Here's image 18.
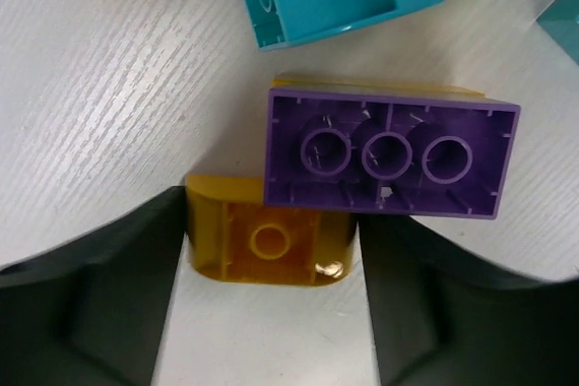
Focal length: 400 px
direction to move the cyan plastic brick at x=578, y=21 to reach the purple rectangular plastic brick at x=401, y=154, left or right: left
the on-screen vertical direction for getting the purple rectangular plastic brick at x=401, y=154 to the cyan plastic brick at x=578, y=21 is up
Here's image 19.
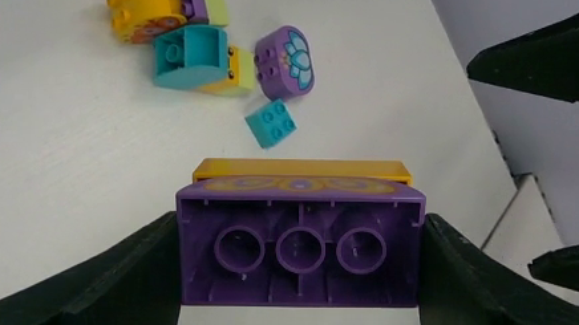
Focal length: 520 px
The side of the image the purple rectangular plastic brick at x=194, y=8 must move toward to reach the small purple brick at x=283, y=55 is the right.
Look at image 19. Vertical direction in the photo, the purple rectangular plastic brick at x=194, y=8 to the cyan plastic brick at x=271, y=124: down.
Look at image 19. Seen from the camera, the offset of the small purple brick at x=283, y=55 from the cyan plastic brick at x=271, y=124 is 0.010 m right, 0.059 m up and 0.000 m forward.
